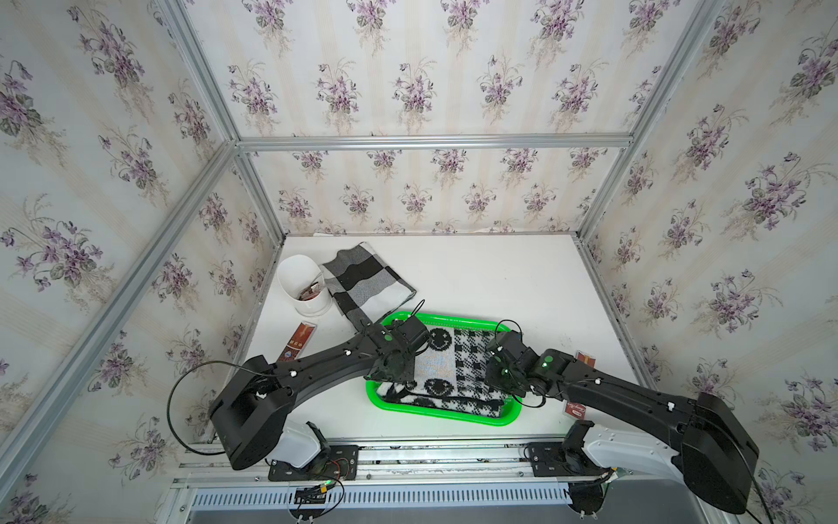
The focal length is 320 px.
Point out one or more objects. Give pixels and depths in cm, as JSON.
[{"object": "small circuit board", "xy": [308, 494], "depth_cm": 72.0}]
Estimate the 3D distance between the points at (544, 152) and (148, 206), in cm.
107.5
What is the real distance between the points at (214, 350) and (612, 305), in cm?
124.5
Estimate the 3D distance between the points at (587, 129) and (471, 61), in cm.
41.9
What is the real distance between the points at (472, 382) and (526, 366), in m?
0.205
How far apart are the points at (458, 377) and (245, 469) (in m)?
0.504
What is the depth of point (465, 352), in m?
0.839
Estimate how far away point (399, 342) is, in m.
0.613
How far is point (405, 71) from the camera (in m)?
0.853
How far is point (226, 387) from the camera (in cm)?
45.1
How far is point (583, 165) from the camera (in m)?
1.071
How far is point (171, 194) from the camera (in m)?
0.740
